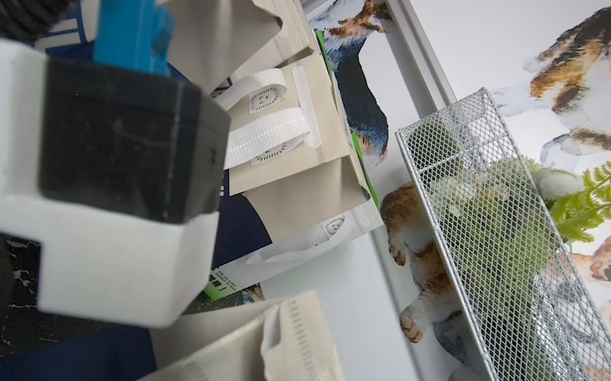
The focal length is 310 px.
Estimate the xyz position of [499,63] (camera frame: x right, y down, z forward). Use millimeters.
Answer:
(297, -180, 528)

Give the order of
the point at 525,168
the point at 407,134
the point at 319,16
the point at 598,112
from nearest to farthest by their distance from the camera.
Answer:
the point at 525,168
the point at 407,134
the point at 598,112
the point at 319,16

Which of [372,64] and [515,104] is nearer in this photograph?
[515,104]

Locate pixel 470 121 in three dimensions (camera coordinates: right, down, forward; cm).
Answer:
(19.3, -7.3, 39.2)

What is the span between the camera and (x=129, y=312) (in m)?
0.06

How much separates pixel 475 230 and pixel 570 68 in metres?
0.31

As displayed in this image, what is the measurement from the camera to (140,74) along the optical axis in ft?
0.19

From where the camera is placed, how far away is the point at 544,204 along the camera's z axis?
0.34 m

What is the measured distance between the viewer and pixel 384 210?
20.32 inches

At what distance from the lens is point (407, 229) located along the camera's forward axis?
494 millimetres

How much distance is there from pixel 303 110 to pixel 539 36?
0.47 meters

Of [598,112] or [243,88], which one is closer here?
[243,88]

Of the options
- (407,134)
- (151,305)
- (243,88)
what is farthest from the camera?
(407,134)

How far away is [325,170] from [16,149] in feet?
0.69

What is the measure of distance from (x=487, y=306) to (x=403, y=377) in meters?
0.19

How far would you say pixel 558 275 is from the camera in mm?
317

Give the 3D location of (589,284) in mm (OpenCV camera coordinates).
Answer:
(364, 115, 416)

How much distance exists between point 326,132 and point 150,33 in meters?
0.17

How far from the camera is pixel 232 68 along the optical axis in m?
0.23

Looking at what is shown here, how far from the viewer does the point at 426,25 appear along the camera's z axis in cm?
58.2

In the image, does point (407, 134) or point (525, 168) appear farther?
point (407, 134)

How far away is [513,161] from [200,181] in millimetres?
383

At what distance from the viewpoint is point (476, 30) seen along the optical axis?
55.3cm
